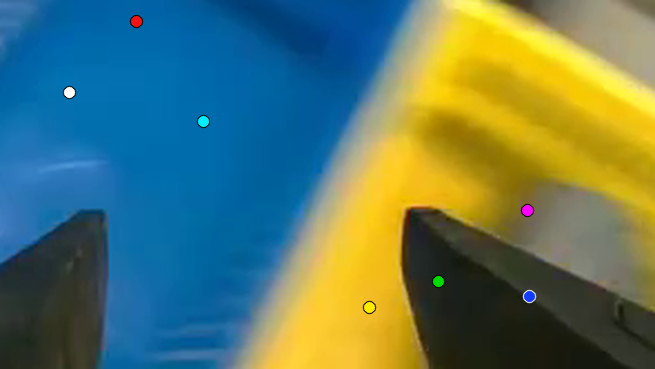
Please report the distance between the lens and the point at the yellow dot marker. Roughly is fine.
22 centimeters
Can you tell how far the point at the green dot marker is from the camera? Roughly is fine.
10 centimeters
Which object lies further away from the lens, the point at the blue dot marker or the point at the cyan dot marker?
the point at the cyan dot marker
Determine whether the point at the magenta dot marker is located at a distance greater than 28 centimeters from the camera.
no
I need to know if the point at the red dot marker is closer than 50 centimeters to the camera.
yes
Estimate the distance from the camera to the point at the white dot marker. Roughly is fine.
21 centimeters
